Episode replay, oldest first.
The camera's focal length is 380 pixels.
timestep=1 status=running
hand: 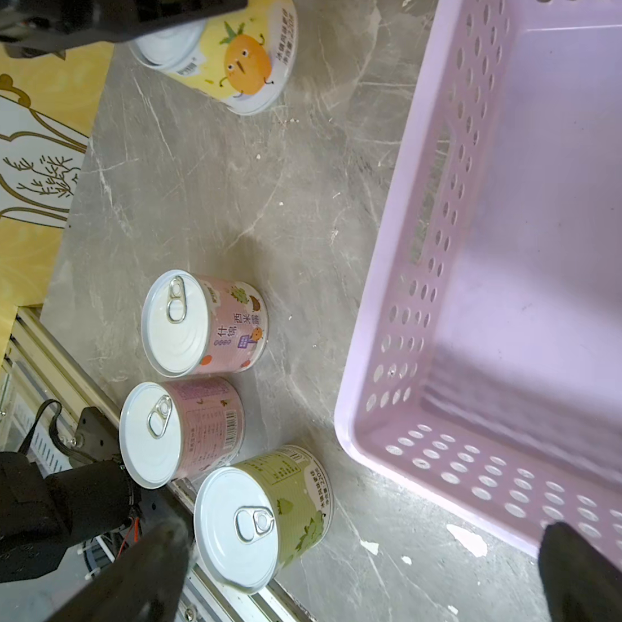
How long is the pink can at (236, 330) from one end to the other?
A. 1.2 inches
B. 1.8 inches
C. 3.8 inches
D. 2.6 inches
C. 3.8 inches
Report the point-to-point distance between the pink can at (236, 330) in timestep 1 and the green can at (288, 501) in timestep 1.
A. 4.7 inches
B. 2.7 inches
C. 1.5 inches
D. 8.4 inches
A. 4.7 inches
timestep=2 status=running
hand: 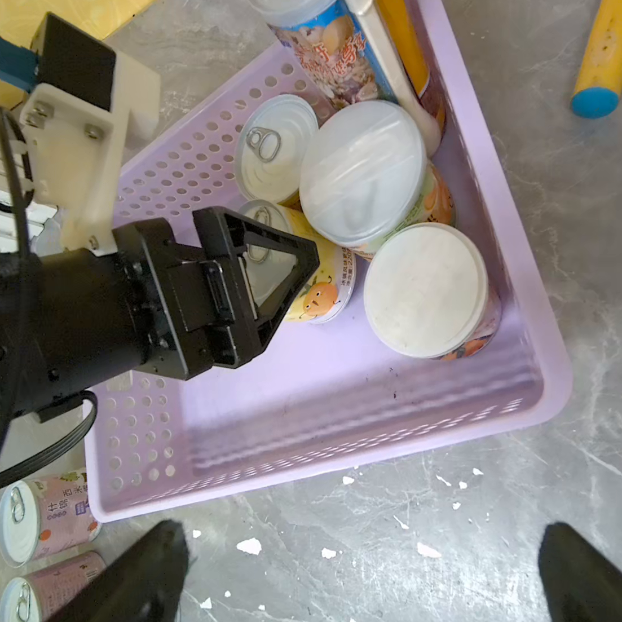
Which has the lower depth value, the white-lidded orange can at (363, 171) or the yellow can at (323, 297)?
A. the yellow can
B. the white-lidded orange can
B. the white-lidded orange can
